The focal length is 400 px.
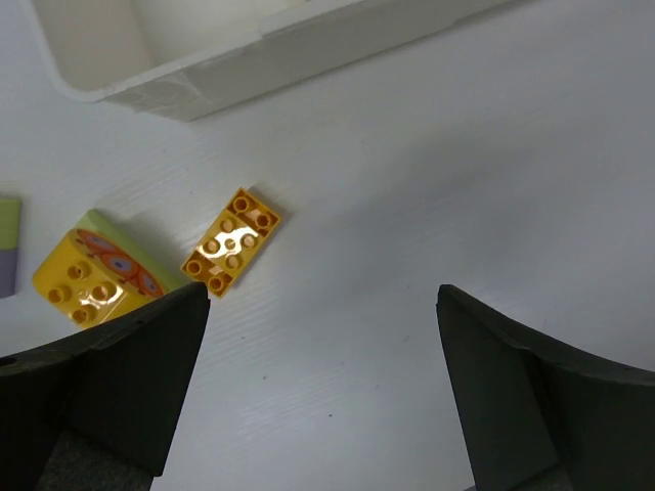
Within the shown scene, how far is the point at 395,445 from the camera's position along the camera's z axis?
0.905 feet

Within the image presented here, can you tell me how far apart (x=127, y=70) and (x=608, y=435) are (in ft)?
0.837

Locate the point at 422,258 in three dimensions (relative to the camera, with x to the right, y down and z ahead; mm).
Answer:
(56, 10, 265)

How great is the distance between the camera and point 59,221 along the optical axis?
258mm

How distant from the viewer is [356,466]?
277mm

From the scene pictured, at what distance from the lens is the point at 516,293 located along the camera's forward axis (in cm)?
26.8

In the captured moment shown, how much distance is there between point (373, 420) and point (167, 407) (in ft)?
0.622

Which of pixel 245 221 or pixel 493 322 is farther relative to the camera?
pixel 245 221

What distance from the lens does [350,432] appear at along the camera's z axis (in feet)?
0.900

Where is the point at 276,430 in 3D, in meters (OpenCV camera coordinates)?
(-0.041, 0.128, 0.273)

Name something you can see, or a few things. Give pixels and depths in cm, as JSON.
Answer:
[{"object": "orange brick", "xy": [231, 243], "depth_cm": 24.4}, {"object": "counter", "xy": [460, 154], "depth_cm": 25.9}]

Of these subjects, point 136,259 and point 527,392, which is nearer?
point 527,392

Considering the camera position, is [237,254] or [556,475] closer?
[556,475]

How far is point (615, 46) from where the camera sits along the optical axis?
255 millimetres

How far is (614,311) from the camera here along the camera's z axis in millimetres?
270

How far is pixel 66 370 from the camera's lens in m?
0.074

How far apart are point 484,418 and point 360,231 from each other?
17.0cm

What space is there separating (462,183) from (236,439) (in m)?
0.230
